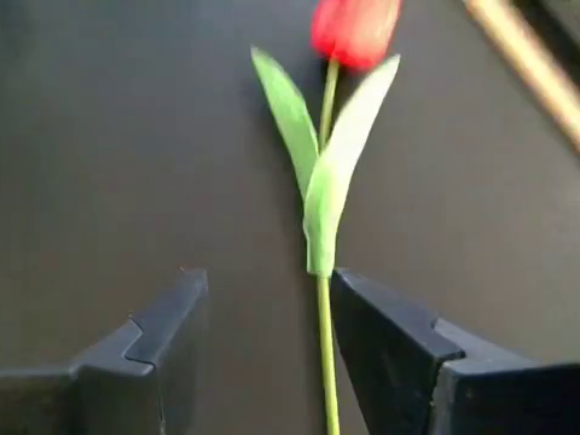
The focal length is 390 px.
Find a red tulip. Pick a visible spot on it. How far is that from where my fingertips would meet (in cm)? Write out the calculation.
Where the fingertips would meet: at (279, 284), depth ≈ 10.9 cm
Red tulip: at (354, 29), depth ≈ 16.0 cm
Ahead = object depth − fingertip depth = 16.0 − 10.9 = 5.1 cm
Right of the fingertips ≈ 3.6 cm
Down from the fingertips ≈ -9.6 cm
Total distance = √(ahead² + right² + down²) = √(5.1² + 3.6² + (-9.6)²) = 11.5 cm
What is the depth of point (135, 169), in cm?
17.3
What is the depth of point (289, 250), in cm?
16.8
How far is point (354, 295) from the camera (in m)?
0.088
